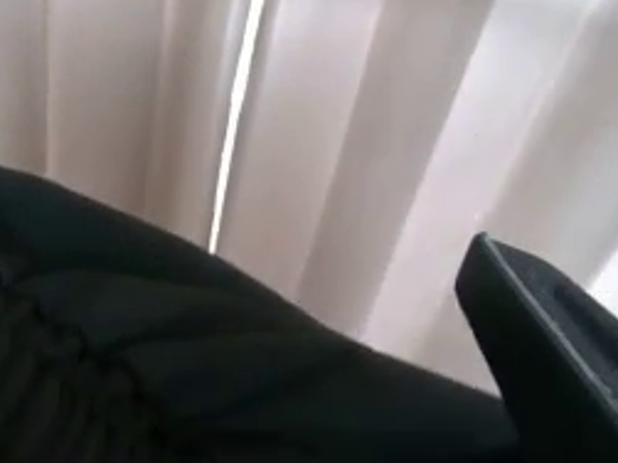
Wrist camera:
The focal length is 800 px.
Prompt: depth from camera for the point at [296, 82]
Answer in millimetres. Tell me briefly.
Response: Around 791 mm.

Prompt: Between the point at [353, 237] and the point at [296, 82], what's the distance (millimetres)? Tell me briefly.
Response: About 199 mm.

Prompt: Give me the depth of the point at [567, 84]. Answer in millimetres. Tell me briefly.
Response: 740 mm from the camera.

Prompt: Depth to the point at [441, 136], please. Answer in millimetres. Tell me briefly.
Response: It's about 798 mm away.

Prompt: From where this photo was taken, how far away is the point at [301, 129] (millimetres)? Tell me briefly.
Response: Estimated at 826 mm.

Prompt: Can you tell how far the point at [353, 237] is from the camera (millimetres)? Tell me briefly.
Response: Its depth is about 908 mm.

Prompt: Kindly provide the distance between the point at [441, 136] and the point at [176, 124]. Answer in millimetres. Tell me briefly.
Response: About 268 mm, straight-line.

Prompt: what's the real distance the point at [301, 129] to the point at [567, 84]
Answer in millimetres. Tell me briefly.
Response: The distance is about 235 mm.

